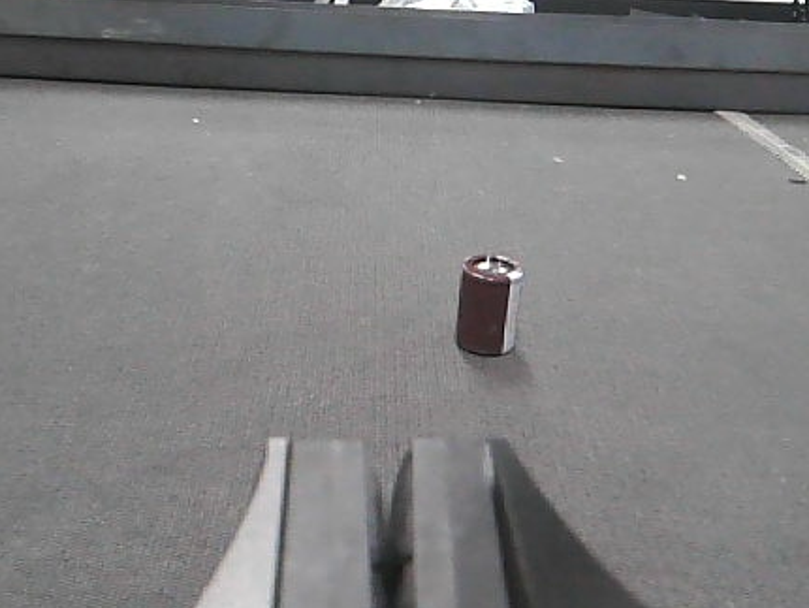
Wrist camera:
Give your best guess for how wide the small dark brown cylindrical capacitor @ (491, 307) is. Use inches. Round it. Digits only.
1

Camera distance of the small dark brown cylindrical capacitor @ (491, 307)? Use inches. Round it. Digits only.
18

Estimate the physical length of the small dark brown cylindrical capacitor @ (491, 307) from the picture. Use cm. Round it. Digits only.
5

